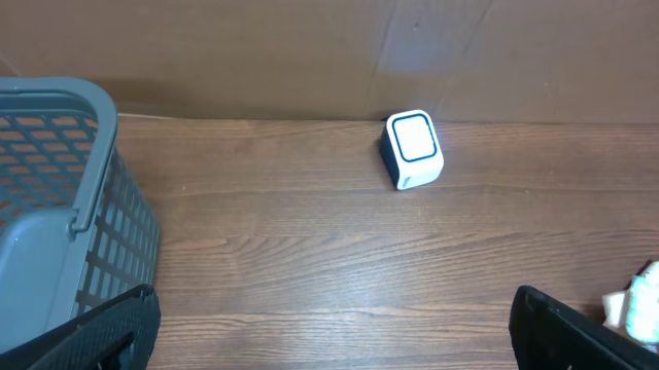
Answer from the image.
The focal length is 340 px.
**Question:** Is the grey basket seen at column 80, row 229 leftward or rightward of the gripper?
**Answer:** left

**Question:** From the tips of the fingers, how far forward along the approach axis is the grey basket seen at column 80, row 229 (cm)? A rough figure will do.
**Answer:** about 17 cm

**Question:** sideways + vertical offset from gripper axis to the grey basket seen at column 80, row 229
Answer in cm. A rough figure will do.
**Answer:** left: 22 cm, then down: 9 cm

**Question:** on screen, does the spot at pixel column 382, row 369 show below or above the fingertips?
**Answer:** below

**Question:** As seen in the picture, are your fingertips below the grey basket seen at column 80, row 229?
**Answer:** yes

